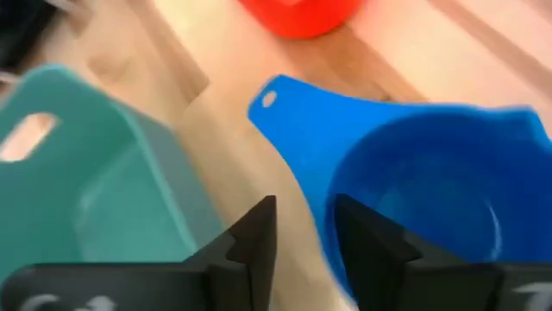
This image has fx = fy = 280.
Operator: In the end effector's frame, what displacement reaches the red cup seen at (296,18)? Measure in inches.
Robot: left by 0.0 / up by 2.9 / forward by 2.7
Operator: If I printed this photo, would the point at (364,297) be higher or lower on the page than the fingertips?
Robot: lower
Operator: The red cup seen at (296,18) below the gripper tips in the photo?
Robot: no
